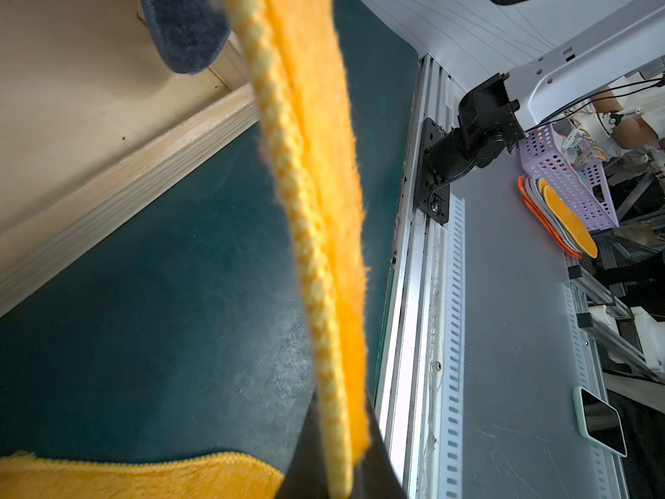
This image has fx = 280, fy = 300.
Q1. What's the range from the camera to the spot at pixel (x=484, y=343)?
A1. 16 in

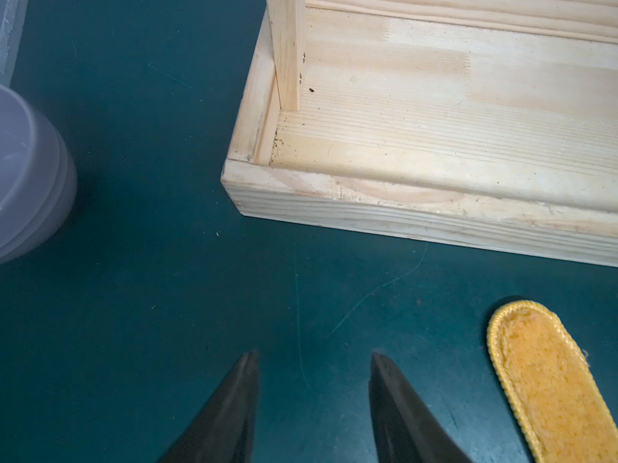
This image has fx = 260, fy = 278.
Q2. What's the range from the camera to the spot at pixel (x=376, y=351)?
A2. 7 in

